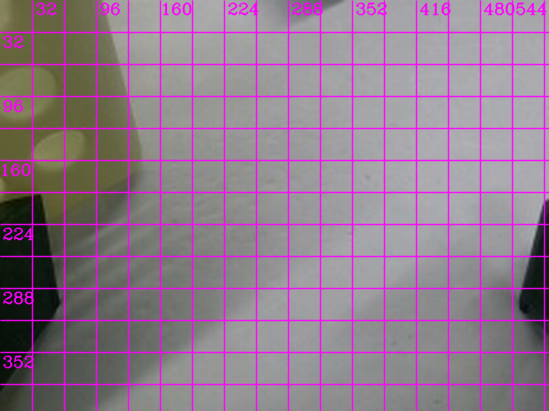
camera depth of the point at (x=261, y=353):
9.1 cm
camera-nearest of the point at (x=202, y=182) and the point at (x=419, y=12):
the point at (x=202, y=182)
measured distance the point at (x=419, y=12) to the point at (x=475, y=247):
6.7 cm
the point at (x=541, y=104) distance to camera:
12.1 cm
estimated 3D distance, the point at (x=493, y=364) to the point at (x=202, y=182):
6.9 cm
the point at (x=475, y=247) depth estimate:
10.3 cm
